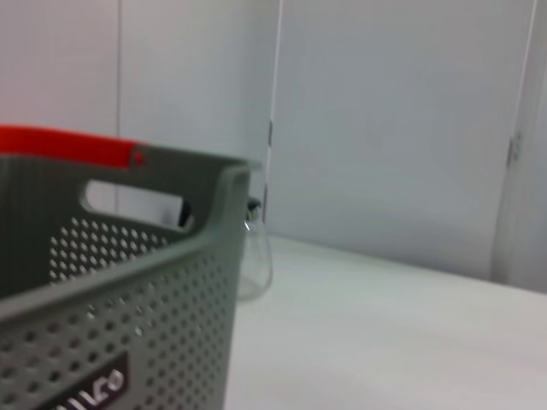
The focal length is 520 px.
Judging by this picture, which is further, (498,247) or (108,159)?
(498,247)

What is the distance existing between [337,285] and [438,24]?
43.2cm

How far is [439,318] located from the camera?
0.637 m

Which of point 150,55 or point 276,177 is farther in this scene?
point 276,177

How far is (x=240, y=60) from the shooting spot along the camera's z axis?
80.9 centimetres

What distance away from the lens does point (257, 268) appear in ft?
2.214

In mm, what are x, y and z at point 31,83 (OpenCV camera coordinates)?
(-216, -115, 480)

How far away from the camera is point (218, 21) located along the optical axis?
0.738 meters

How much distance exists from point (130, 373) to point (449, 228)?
2.306ft

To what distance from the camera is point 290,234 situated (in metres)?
0.954

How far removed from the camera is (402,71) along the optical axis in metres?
0.835

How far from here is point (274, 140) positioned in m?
0.933

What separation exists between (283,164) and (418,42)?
0.298m

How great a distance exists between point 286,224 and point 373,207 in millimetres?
162

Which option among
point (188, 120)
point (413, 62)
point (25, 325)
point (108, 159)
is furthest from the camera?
point (413, 62)

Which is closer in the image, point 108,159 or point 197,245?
point 197,245

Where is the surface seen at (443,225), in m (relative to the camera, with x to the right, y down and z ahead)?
(0.286, 0.027, 0.854)

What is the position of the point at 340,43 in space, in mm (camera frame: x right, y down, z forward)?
(120, -273, 862)

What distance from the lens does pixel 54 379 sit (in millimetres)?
207

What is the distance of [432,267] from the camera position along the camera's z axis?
2.861 ft

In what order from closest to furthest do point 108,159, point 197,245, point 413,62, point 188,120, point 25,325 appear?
point 25,325 → point 197,245 → point 108,159 → point 188,120 → point 413,62

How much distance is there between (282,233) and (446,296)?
33.4 cm

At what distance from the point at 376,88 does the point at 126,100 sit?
1.422 ft
